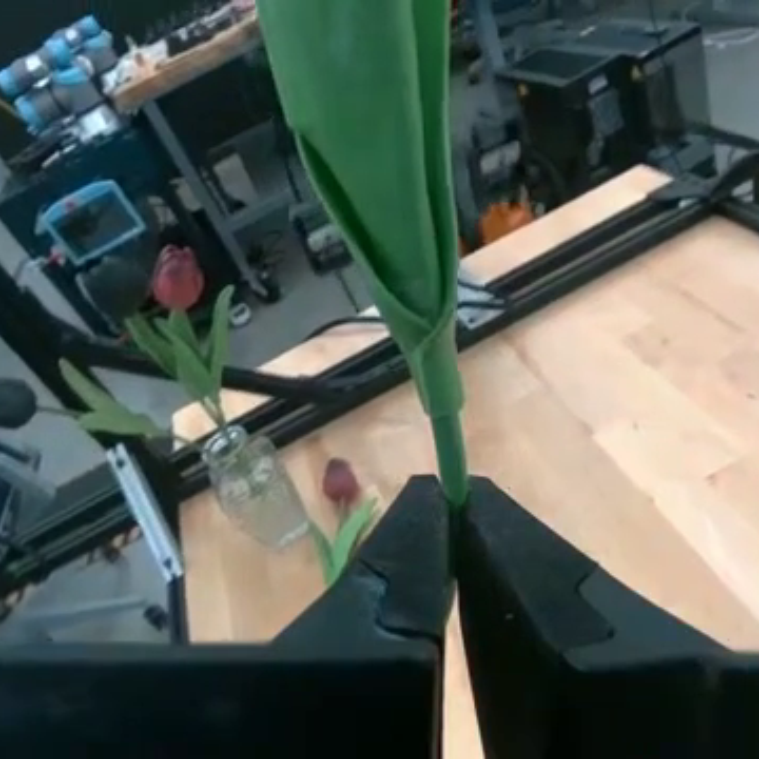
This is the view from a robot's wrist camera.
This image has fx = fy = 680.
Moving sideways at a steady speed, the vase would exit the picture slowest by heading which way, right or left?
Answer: right
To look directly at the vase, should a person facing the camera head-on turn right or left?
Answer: right
